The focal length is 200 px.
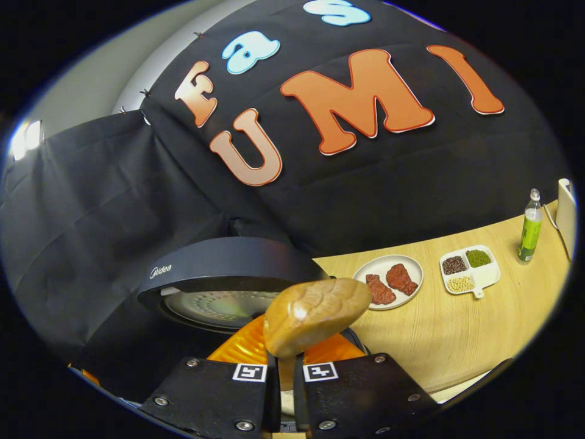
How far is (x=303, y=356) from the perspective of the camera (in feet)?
0.255

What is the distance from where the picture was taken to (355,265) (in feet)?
2.219

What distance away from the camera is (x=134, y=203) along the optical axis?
672 millimetres

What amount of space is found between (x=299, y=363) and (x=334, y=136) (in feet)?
2.088

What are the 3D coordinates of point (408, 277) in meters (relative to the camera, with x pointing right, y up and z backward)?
(0.336, -0.186, -0.467)

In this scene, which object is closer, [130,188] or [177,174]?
[130,188]

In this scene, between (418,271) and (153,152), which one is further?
(153,152)

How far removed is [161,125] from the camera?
0.789m

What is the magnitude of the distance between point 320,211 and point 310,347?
711mm

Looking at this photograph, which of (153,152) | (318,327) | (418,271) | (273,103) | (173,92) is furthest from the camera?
(153,152)

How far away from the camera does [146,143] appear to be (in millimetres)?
776

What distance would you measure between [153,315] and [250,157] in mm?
870

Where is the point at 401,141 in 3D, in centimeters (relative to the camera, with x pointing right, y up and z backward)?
(33.4, 26.7, -48.2)

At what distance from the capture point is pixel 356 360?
6.5cm

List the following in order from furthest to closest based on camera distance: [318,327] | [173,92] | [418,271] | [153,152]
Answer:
[153,152] > [173,92] > [418,271] > [318,327]

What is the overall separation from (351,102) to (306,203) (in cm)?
47.0

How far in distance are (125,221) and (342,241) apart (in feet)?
3.143

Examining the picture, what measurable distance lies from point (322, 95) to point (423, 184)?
0.452 m

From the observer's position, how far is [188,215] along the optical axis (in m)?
0.876

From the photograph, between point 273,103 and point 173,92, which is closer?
point 273,103

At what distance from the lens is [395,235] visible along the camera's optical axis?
26.99 inches

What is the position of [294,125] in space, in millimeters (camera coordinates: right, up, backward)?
(9, 362, -593)

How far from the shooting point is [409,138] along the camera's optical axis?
46.3cm
